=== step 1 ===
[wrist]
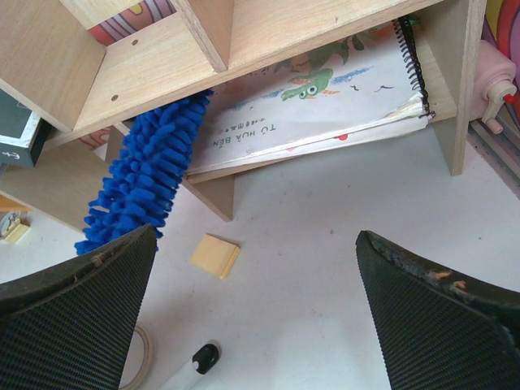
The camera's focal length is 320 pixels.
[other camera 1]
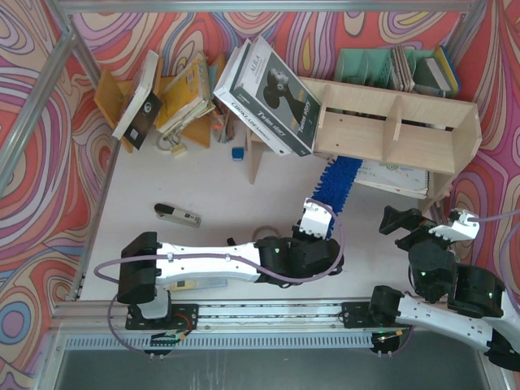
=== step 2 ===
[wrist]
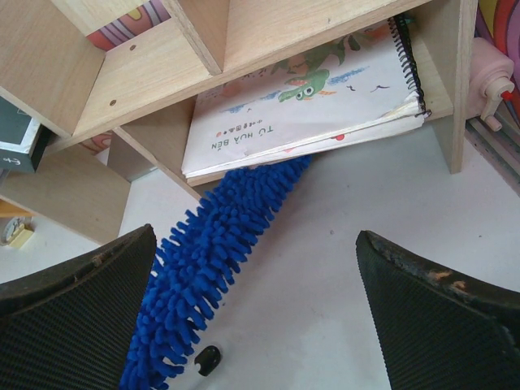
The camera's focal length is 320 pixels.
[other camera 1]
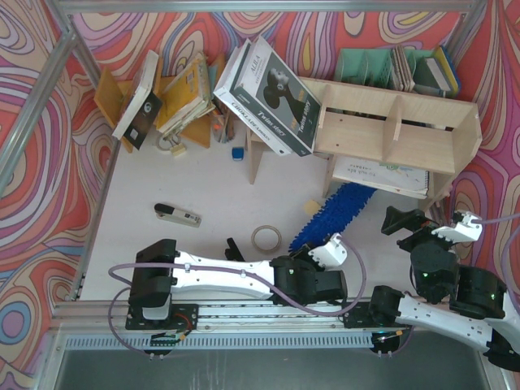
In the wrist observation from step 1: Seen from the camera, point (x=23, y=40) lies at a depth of 307 mm.
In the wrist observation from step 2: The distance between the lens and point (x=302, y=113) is 363 mm.
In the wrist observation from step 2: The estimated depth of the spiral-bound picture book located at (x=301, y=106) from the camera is 369 mm.
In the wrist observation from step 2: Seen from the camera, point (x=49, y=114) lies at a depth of 323 mm.
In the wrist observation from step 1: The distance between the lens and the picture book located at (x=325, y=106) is 353 mm.
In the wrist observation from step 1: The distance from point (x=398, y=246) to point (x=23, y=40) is 377 mm.
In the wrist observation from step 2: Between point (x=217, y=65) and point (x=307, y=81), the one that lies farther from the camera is point (x=307, y=81).
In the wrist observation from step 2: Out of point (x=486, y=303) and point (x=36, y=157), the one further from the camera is point (x=36, y=157).
